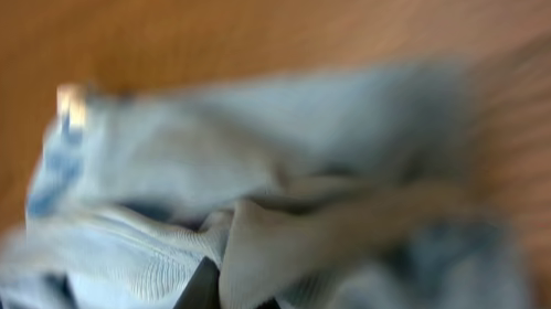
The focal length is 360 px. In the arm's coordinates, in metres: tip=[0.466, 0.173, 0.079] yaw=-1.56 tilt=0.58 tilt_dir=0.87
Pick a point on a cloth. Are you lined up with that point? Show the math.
Cloth: pixel (287, 177)
Spot straight below the gripper: (289, 221)
Gap right in the picture ≈ -0.005 m
Gap up in the picture ≈ 0.017 m
Picture right, in the arm's axes = (cos(yaw), sin(yaw)) = (cos(-1.56), sin(-1.56)) = (0.011, -1.000)
Picture up, in the arm's axes = (-sin(yaw), cos(yaw)) = (1.000, 0.011)
Move = gap right · picture right + gap up · picture up = -0.005 · (0.011, -1.000) + 0.017 · (1.000, 0.011) = (0.017, 0.005) m
New position = tip + move = (0.466, 0.173) + (0.017, 0.005) = (0.483, 0.178) m
Distance to move = √(0.017² + 0.005²) = 0.018 m
Lined up (within 0.02 m)? 0.018 < 0.02, so yes
